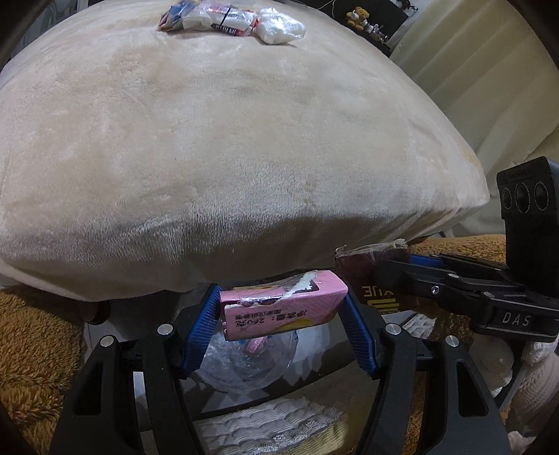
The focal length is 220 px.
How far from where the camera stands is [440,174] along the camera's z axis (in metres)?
0.270

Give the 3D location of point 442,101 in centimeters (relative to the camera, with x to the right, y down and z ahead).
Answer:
(116.8, -95.0, 100.2)

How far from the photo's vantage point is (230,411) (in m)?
0.388

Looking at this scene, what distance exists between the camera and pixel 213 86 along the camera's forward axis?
13.0 cm

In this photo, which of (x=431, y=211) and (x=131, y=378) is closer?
(x=131, y=378)

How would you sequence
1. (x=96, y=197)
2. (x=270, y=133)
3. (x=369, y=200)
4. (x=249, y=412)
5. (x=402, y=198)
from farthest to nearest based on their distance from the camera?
(x=249, y=412)
(x=402, y=198)
(x=369, y=200)
(x=270, y=133)
(x=96, y=197)

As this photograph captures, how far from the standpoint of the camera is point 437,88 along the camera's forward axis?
3.411 feet

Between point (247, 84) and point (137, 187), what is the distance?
118mm

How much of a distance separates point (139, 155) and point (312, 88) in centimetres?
16.7

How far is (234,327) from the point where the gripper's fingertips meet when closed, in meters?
0.046

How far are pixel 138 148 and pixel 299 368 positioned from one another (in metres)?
0.622

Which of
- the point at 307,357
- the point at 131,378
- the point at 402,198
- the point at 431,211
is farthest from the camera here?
the point at 307,357

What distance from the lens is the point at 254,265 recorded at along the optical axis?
0.200 m

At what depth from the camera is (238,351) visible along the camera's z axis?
462 millimetres

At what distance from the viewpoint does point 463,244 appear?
25.1 cm

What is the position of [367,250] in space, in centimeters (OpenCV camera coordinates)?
(5.5, 1.1, 13.0)

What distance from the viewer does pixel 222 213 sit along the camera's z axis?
0.124 meters

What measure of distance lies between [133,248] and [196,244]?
0.140 ft

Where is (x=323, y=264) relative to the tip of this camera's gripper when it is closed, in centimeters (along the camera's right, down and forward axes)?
(6.0, 0.8, 16.4)

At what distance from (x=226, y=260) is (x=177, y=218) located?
0.064m

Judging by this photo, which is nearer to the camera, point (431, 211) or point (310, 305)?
point (310, 305)

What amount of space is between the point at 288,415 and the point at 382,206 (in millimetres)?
392

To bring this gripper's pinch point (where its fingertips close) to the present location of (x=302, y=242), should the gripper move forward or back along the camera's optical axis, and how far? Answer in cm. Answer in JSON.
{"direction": "forward", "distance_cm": 5.5}

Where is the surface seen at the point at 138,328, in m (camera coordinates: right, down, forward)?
(-0.346, 0.230, 0.404)

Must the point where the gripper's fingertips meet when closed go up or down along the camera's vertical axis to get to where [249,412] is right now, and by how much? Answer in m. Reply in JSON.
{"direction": "down", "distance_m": 0.328}

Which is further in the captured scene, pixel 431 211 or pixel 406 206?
pixel 431 211

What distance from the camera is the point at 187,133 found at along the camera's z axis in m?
0.116
